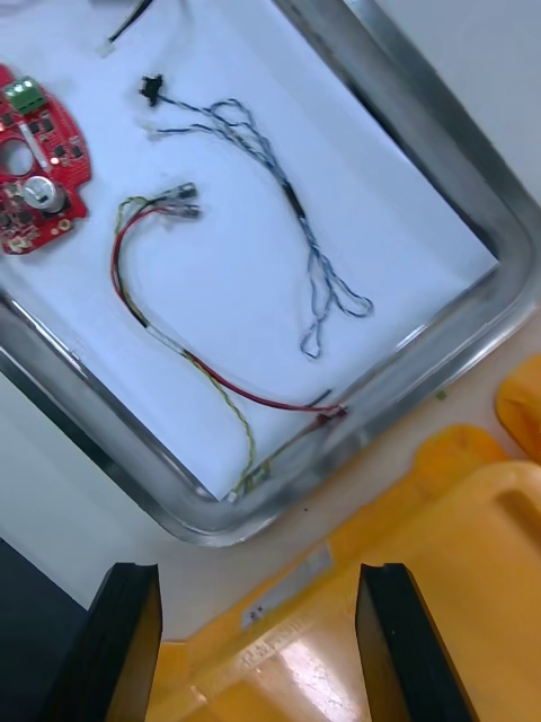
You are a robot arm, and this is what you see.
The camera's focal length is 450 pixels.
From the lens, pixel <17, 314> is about 25.7 cm away.
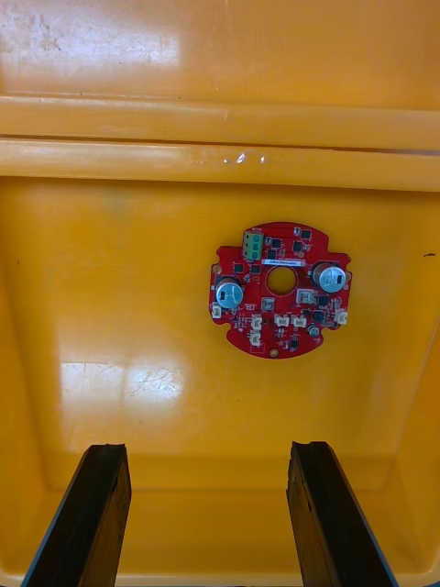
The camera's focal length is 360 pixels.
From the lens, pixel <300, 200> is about 22.0 cm away.
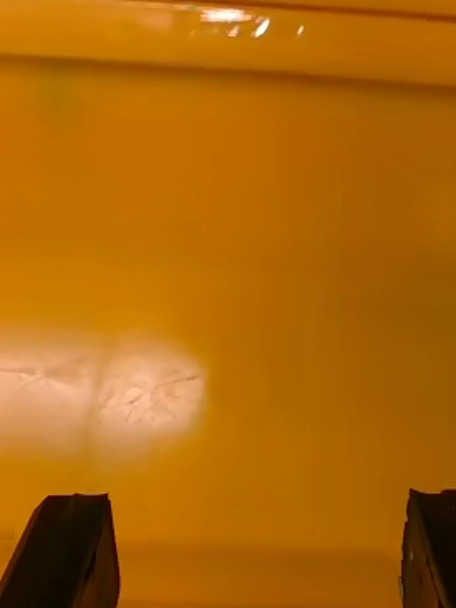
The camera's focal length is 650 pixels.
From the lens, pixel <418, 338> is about 26.0 cm away.
